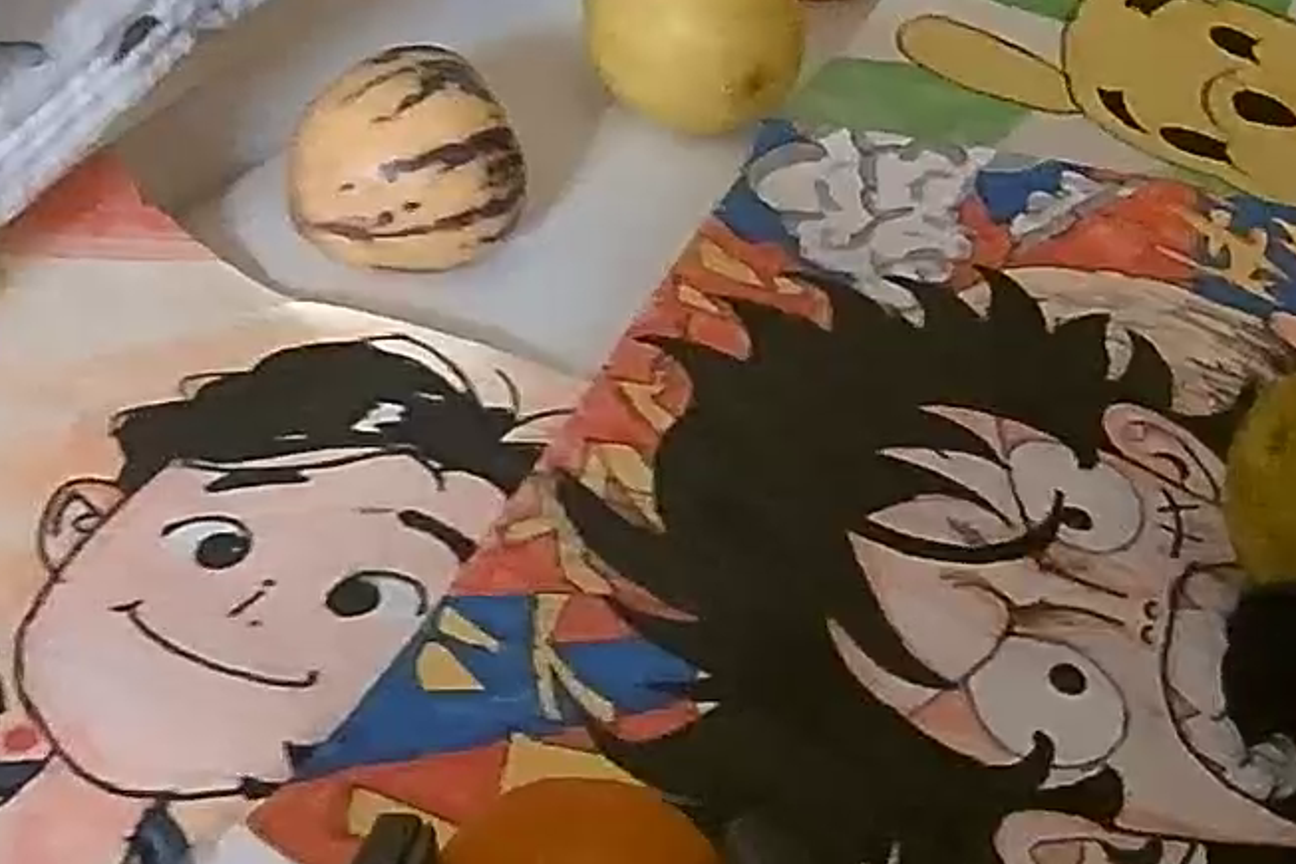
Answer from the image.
To stop the yellow fruit at 692,28 from being pushed sideways into the striped melon-like fruit at 406,153, which side of the yellow fruit at 692,28 should a stopper go on, right or left, as the camera sees it?

left

Is the yellow fruit at 692,28's pixel column index in the image higher than the striped melon-like fruit at 406,153's?

yes

